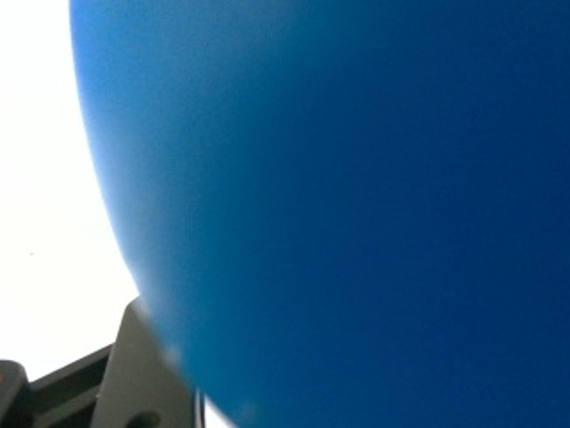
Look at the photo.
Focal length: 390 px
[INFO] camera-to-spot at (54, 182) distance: 9 inches
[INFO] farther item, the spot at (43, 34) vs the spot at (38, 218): the spot at (43, 34)
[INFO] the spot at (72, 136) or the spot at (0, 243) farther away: the spot at (72, 136)
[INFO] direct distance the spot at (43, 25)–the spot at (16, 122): 4 inches
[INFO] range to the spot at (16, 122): 10 inches
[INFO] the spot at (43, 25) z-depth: 12 inches
